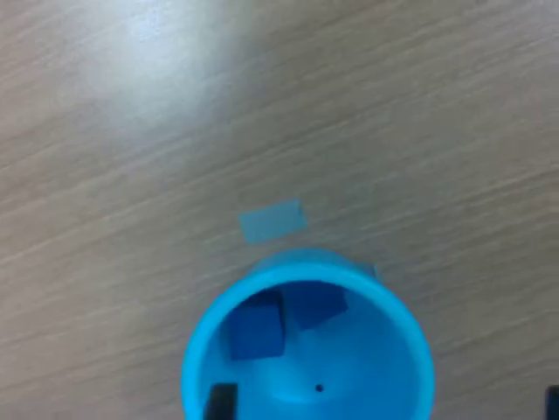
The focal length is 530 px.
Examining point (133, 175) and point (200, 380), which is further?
point (133, 175)

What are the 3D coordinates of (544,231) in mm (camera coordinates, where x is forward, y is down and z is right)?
(274, 10, 135)

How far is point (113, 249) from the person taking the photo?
0.283 meters

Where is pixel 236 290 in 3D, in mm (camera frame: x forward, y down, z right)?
(210, 31, -17)

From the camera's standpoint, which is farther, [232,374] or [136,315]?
[136,315]

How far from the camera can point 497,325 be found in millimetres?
282

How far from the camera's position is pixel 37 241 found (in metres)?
0.284

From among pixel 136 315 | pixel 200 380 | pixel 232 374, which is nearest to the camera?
pixel 200 380

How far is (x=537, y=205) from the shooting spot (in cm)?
27.2

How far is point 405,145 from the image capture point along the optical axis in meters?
0.270

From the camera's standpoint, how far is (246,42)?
265 millimetres

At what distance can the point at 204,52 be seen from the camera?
0.873 feet

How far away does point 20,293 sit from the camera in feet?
0.945

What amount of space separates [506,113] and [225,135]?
140 millimetres

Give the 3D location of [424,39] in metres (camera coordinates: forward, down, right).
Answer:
(0.262, -0.084, 0.071)

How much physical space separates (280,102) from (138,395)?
175 mm

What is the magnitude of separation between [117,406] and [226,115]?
0.556 feet

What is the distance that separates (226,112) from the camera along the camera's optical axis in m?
0.270

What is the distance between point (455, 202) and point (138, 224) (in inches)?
6.46

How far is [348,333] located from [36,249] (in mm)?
170

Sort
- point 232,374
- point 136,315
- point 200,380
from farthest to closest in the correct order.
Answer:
1. point 136,315
2. point 232,374
3. point 200,380

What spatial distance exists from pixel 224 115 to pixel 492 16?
138mm
